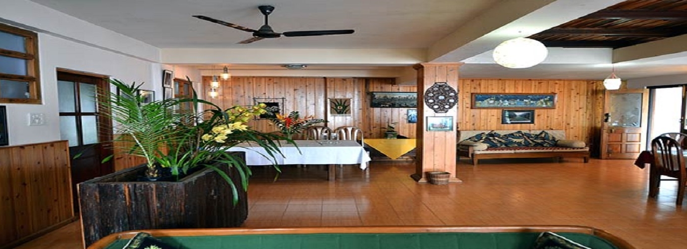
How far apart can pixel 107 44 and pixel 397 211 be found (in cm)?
410

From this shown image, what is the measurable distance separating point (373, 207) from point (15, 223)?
11.5ft

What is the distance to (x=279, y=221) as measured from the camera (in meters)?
3.68

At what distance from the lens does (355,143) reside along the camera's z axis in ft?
18.6

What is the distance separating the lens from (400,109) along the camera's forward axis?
27.7ft

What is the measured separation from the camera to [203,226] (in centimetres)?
231

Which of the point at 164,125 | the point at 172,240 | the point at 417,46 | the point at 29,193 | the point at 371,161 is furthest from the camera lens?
the point at 371,161

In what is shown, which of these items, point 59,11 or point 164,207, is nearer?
point 164,207

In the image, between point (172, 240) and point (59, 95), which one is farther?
point (59, 95)

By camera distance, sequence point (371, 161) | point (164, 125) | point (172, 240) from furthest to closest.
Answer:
point (371, 161), point (164, 125), point (172, 240)

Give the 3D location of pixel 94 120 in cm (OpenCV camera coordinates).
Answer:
(-315, -5, 421)

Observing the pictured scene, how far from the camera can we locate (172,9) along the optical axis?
3.26 m

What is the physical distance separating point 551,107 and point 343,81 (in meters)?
5.35

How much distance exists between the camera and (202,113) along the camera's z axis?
2.22 metres

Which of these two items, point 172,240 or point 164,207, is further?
point 164,207

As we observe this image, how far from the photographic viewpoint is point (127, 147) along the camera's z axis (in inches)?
90.5

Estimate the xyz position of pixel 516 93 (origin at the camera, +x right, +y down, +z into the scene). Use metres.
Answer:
(4.36, -0.78, 8.40)

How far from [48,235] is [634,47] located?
784cm

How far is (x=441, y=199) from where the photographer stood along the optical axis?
450 cm

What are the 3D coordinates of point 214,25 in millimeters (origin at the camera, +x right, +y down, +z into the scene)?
(-1532, -1170, 3954)

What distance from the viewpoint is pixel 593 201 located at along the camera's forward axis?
173 inches

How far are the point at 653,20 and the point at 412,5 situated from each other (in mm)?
2920

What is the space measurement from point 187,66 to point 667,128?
35.6ft
